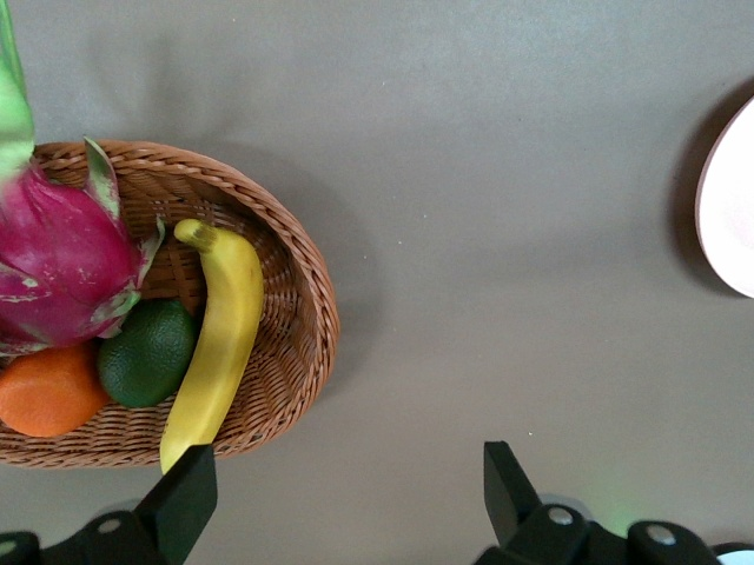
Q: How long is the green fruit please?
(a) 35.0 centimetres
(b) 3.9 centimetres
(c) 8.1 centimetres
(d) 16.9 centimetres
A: c
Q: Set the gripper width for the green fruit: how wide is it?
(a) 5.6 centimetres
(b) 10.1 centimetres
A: a
